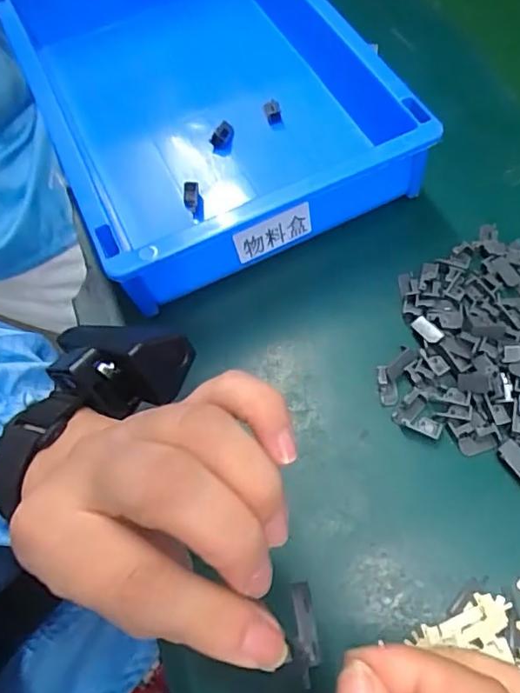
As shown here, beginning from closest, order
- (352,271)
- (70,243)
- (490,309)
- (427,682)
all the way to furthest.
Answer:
(427,682), (490,309), (352,271), (70,243)

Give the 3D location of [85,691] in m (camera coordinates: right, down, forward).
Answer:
(-0.099, 0.202, 0.350)

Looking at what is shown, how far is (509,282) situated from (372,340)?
94 millimetres

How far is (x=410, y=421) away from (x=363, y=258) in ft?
0.38

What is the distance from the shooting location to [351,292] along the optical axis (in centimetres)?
35.9

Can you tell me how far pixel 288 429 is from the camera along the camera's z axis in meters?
0.17

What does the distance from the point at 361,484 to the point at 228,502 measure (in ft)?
0.56

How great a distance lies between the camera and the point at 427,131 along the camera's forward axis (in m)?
0.32

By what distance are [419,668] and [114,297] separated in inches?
11.83

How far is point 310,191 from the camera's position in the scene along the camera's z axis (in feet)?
1.02

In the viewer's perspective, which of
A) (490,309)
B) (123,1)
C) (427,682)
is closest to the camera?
(427,682)

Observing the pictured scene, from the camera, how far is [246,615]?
149 mm

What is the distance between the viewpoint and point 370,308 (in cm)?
35.2

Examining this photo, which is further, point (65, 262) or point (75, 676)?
point (65, 262)

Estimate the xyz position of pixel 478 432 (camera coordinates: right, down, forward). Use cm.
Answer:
(12.1, 4.7, 29.7)

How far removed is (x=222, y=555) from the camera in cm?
14.2

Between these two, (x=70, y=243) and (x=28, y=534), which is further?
(x=70, y=243)

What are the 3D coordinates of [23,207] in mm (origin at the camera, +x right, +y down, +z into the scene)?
(-277, -168, 710)

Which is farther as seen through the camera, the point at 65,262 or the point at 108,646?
the point at 65,262

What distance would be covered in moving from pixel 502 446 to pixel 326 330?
0.410 feet

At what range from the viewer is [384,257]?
0.36 m

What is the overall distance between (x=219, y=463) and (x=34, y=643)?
256mm

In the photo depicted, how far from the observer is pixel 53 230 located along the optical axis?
2.394 feet
